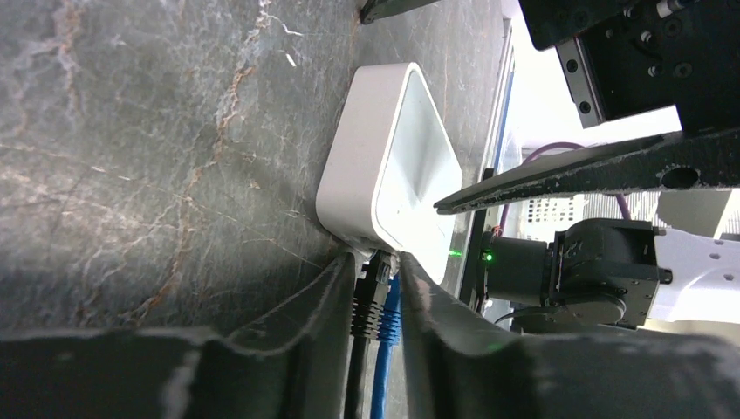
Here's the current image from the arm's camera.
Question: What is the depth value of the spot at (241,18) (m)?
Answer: 0.09 m.

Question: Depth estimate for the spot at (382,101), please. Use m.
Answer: I'd say 0.13 m.

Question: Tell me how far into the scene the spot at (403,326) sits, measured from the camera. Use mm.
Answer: Roughly 119 mm from the viewpoint.

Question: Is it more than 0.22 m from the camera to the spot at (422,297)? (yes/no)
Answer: No.

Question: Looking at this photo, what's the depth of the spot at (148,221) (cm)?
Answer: Depth: 8 cm.

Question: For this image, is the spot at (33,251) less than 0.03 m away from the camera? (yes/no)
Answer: No.

